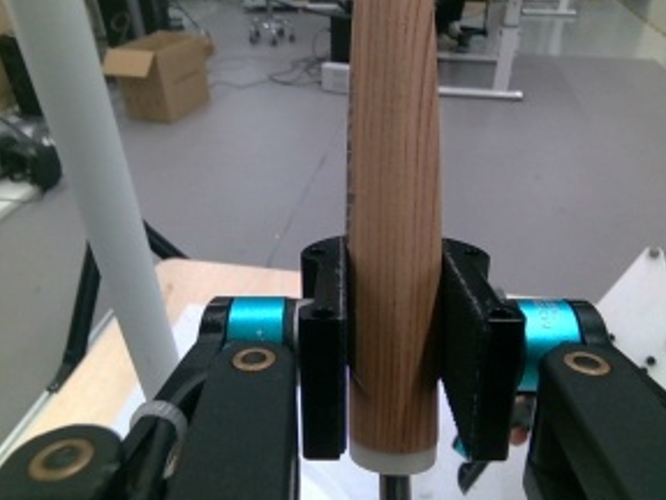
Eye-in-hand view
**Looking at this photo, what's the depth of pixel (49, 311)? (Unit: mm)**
1461 mm

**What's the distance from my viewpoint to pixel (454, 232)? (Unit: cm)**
181 cm

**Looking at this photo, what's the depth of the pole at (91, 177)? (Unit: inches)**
6 in

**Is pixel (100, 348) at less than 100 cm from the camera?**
Yes

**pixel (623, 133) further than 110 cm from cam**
Yes

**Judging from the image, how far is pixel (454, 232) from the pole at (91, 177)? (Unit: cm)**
173 cm

